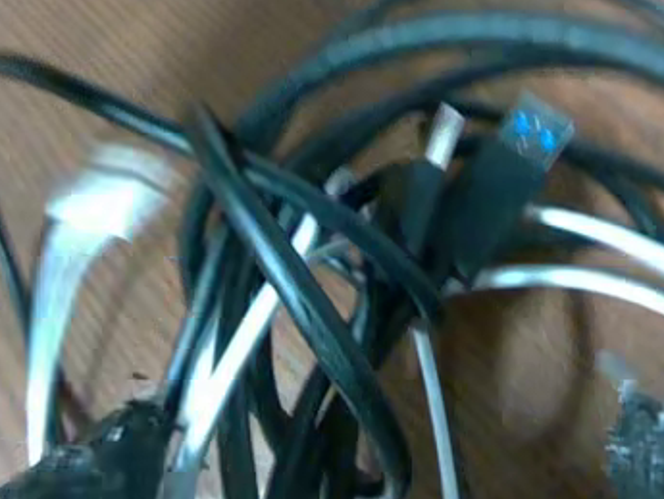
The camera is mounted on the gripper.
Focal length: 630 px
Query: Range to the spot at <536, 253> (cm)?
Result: 14.3 centimeters.
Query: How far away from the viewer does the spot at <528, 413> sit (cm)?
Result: 13.2 centimeters.
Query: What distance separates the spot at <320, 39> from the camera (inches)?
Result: 7.3 inches.
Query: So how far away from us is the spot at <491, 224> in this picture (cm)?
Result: 11.5 centimeters.
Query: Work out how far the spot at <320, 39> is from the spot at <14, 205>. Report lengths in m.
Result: 0.105 meters.
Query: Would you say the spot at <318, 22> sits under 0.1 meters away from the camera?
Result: No.
